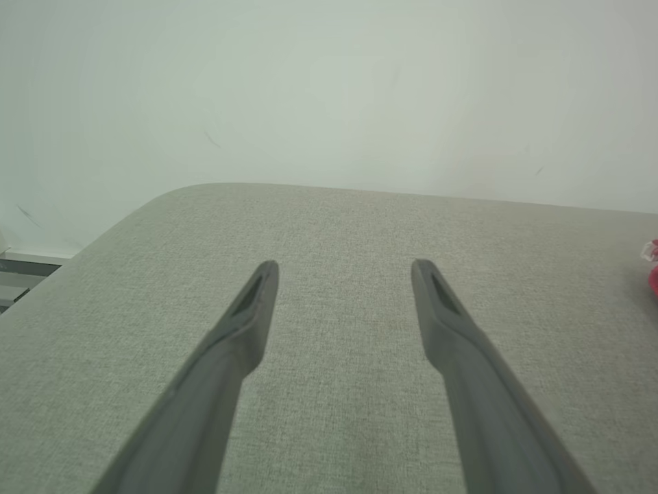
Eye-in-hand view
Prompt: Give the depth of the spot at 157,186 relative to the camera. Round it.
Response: Roughly 67cm.

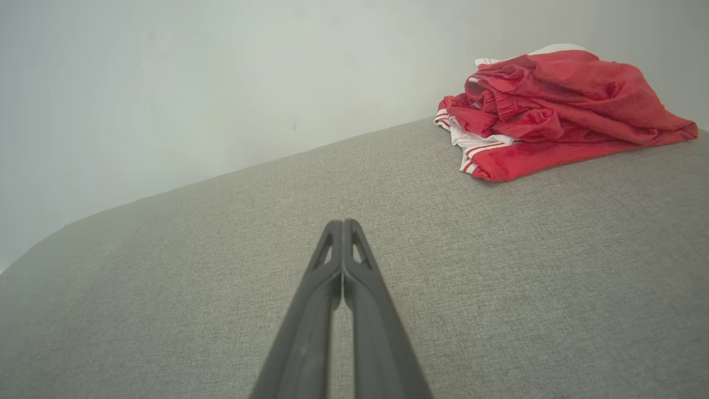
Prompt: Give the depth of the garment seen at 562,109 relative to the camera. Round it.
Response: Roughly 24cm.

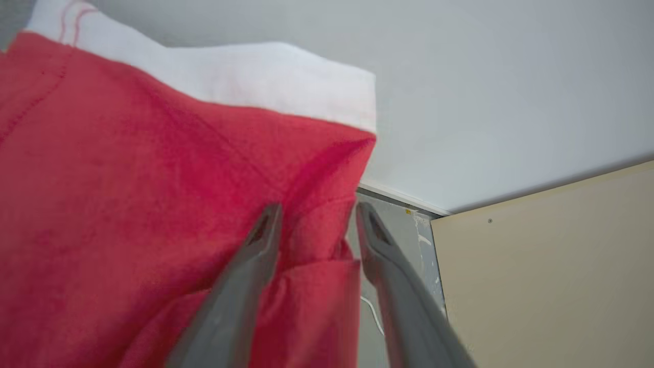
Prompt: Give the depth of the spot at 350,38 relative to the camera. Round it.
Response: Roughly 30cm.

